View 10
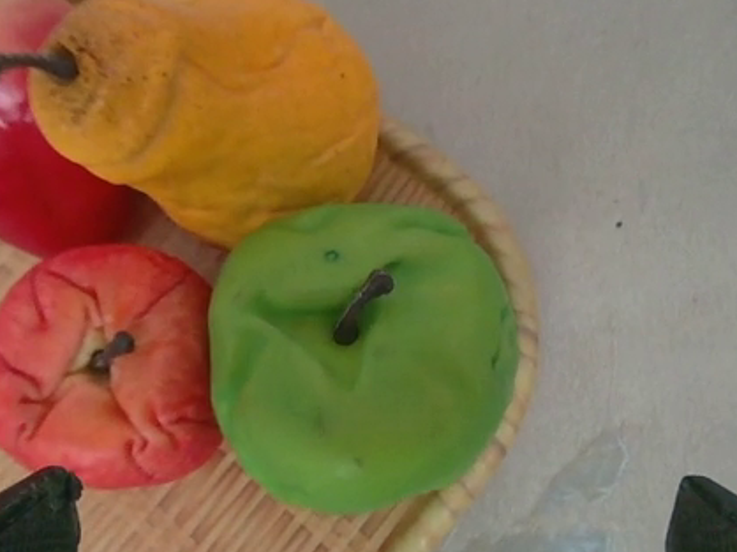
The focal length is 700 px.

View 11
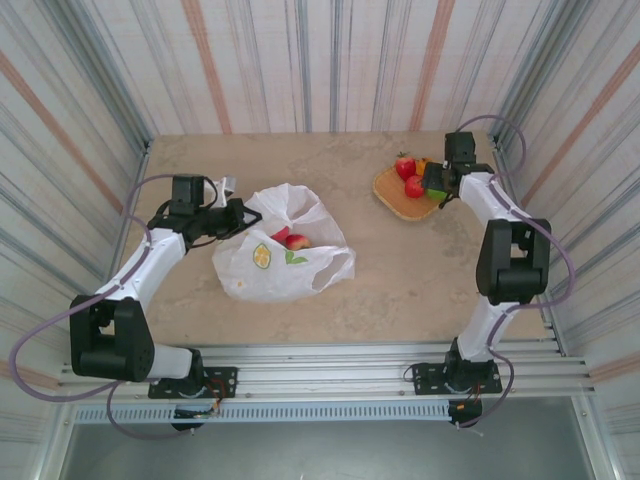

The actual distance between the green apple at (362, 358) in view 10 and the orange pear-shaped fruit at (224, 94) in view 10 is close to 5.9 cm.
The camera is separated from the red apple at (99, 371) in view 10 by 15.2 cm.
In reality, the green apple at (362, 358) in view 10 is 6.3 cm wide.
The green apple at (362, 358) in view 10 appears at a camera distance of 13.6 cm.
